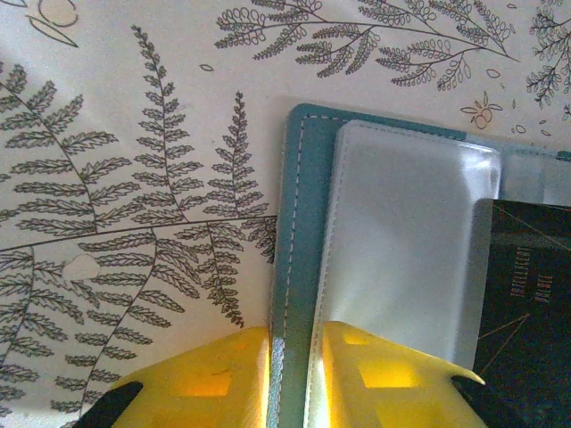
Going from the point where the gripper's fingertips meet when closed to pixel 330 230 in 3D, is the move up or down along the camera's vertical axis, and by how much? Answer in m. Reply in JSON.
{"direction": "up", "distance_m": 0.030}

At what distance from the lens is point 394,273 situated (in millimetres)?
103

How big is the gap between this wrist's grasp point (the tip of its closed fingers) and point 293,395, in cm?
1.6

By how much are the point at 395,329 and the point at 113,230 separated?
0.083m

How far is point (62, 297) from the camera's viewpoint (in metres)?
0.078

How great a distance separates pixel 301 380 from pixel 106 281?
0.057m

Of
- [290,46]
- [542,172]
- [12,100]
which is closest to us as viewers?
[12,100]

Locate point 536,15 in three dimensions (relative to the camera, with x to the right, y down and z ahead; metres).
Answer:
(0.095, -0.076, 0.131)

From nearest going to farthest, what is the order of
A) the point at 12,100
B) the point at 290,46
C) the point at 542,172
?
the point at 12,100 < the point at 290,46 < the point at 542,172

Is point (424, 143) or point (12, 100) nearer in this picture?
point (12, 100)

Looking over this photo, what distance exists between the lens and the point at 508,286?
103mm

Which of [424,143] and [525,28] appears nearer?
[424,143]

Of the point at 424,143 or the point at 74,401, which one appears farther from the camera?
the point at 424,143

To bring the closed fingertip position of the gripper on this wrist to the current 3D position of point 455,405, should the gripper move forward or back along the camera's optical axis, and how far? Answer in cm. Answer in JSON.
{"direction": "back", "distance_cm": 3.9}

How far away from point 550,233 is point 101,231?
0.119 meters

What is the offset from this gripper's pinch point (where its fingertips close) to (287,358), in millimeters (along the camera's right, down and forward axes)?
(-2, 5, 0)

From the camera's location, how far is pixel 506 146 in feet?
0.398

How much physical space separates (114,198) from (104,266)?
0.053 ft

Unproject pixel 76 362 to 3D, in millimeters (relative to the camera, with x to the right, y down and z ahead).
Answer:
(-49, 34, 79)

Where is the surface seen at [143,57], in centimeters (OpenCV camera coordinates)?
(-3.5, -3.8, 8.3)

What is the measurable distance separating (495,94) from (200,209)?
11.2 centimetres

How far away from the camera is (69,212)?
7.8 centimetres

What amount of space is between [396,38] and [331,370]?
9.9 cm

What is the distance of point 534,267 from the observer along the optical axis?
99mm

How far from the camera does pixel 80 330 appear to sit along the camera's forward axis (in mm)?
79

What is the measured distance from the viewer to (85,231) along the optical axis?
0.079 meters

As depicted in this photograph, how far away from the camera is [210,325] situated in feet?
0.295
